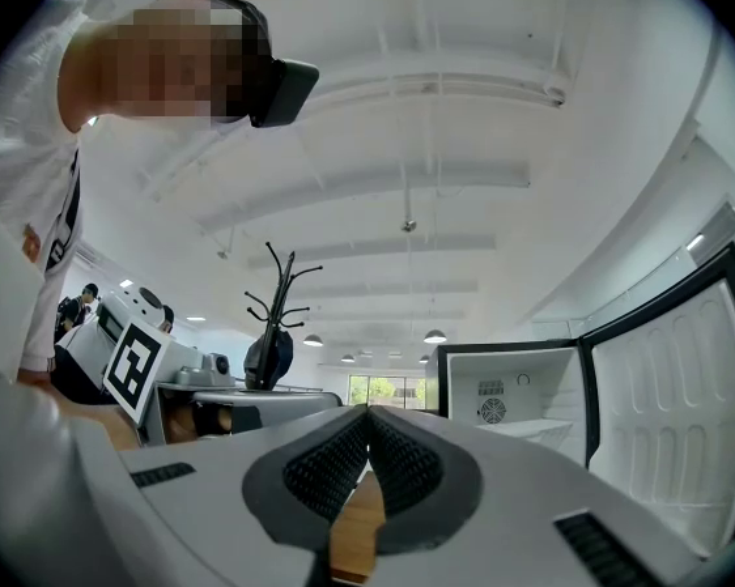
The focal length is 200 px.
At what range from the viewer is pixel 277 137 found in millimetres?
2266

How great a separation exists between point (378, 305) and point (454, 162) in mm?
4092

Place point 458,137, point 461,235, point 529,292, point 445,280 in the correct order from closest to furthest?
point 458,137
point 529,292
point 461,235
point 445,280

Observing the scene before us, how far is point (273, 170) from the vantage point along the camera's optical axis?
2.702 metres

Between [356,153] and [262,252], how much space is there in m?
3.046

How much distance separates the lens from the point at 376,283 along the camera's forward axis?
5025 mm

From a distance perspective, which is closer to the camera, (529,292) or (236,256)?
(529,292)

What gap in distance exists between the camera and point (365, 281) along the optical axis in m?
4.998

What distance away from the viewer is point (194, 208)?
120.37 inches

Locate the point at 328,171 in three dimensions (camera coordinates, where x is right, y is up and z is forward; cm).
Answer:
(-58.7, 187.6, 277.9)

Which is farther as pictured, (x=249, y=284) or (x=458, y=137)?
(x=249, y=284)

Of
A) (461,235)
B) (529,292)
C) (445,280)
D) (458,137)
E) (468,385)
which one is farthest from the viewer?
(445,280)

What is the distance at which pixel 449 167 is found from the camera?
2.578 metres

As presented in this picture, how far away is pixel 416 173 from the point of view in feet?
8.897

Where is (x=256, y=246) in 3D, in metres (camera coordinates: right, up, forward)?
(-2.463, 1.078, 4.062)

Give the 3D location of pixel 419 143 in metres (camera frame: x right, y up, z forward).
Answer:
(0.695, 2.057, 2.319)

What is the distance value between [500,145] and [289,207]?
345.4 cm

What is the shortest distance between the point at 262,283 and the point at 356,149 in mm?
4153

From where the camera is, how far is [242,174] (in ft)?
8.784

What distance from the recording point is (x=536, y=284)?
2.729 metres

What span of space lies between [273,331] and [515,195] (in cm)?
391.8

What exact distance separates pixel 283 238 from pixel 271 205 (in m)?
0.812

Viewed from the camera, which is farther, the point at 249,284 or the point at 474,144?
the point at 249,284
